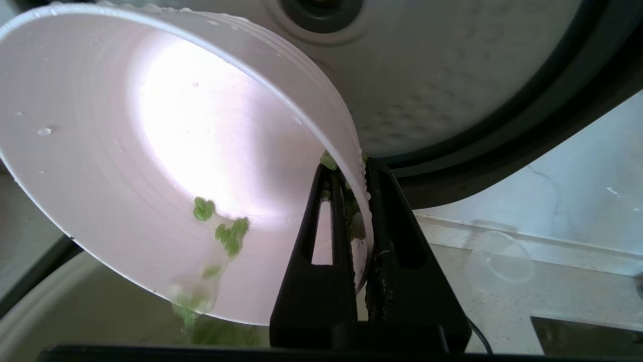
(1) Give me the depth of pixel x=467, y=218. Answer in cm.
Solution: Along the camera's viewing axis, pixel x=467, y=218 is 49.3 cm out.
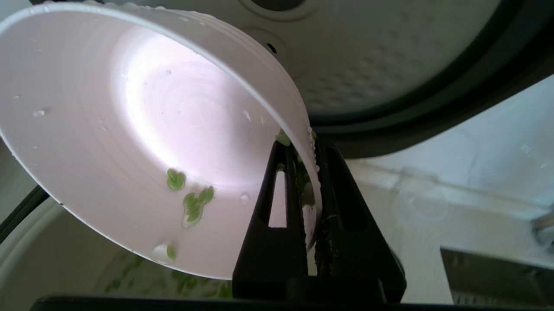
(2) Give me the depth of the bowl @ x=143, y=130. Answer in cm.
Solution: Along the camera's viewing axis, the bowl @ x=143, y=130 is 18.9 cm out.
